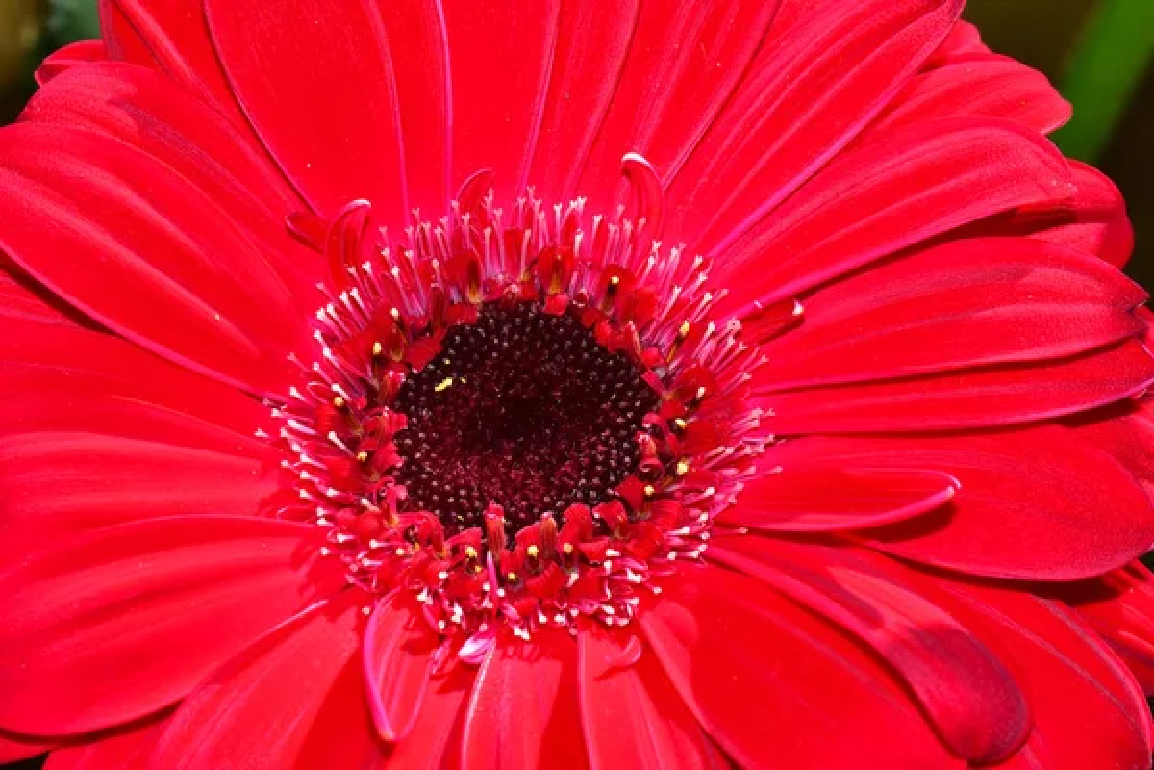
In this image, the depth of the inner ring of florets is roughly 182 mm.
Seen from the camera, the flower's outer petal at <954, 312> lies at a depth of 162 mm.
To grasp the inner ring of florets, the gripper must open about 40 mm.
Edge to edge, the flower's outer petal at <954, 312> spans 10 mm.
Straight-line distance, the flower's outer petal at <954, 312> to the inner ring of florets at <516, 412>: 41 mm.
